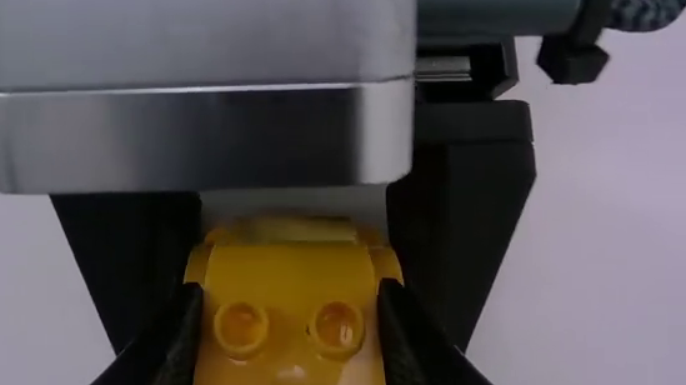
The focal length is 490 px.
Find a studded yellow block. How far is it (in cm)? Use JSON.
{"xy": [289, 350], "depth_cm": 8.4}
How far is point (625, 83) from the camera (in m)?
0.212
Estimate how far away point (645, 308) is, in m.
0.153
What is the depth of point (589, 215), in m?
0.172
